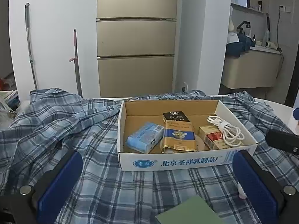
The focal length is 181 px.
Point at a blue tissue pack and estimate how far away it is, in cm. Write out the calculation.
Location: (144, 138)
Endpoints: (138, 130), (154, 146)
Span in the image = sqrt((154 - 138)**2 + (146 - 130)**2) = 23 px
Physical span ~ 4.2 cm
Distance = focal length * physical span / span in the image = 181 * 4.2 / 23 = 33.1 cm
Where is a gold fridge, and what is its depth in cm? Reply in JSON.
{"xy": [138, 3], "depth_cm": 102.2}
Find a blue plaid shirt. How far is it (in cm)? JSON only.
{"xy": [106, 191], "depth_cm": 22.7}
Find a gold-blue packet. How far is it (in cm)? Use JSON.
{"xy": [177, 136], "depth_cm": 30.0}
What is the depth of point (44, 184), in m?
0.065
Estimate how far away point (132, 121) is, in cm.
40.2
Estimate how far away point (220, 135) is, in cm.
33.1
